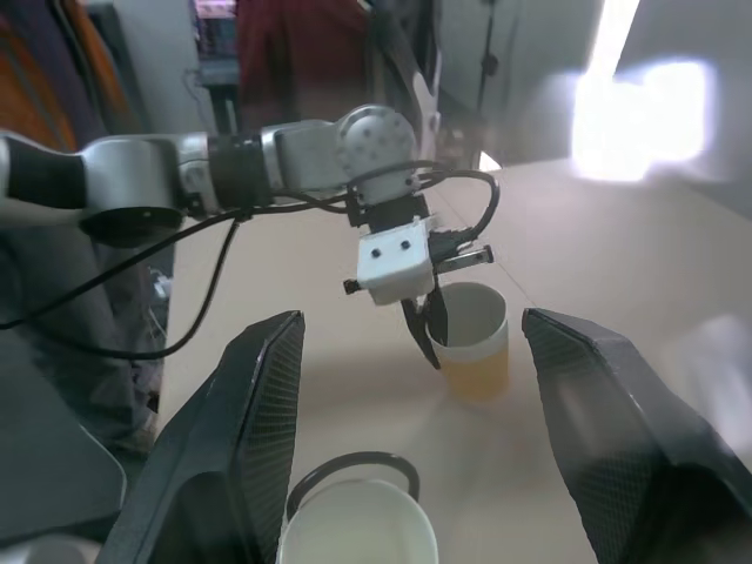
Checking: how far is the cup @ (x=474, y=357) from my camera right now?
36.0 cm.
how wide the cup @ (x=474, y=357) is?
5.9 cm.
